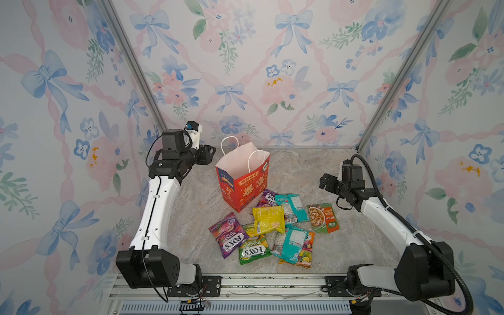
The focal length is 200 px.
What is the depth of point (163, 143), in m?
0.55
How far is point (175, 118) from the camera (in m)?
1.11
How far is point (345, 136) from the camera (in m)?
1.21
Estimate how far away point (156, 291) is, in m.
0.39
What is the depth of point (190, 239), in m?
0.87
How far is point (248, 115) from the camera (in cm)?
109.4
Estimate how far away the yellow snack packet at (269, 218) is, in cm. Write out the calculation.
Edges: (268, 206), (270, 230)
Actual span ≈ 10.8 cm
Span in the image = √((270 − 268)² + (230 − 206)²) = 24 px
Depth = focal length × actual span / span in the image = 200 × 10.8 / 24 = 90.0 cm
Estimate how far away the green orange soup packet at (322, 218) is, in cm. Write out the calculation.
Edges: (319, 203), (326, 233)
Actual span ≈ 14.2 cm
Span in the image = √((326 − 319)² + (233 − 203)²) = 31 px
Depth = focal length × actual span / span in the image = 200 × 14.2 / 31 = 91.6 cm
